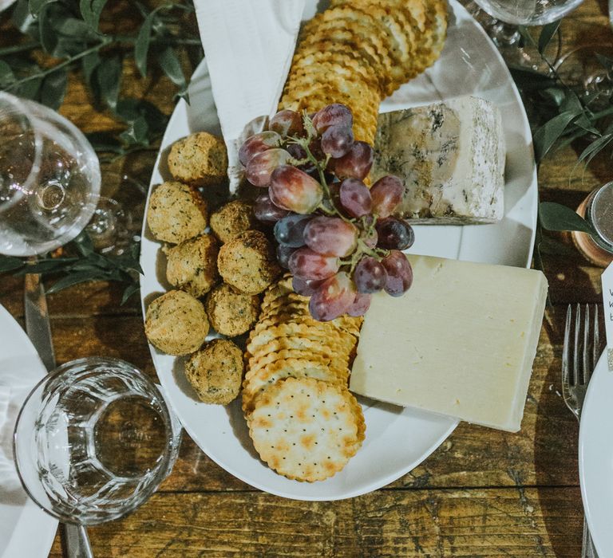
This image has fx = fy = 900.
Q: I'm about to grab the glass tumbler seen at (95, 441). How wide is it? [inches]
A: 3.7 in.
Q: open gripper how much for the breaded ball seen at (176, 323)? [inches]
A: 1.5 in.
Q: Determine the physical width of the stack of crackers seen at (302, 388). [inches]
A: 2.3 in.
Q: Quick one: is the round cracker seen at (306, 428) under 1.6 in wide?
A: No.
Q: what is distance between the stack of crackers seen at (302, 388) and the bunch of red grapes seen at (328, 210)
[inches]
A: 4.1 in.
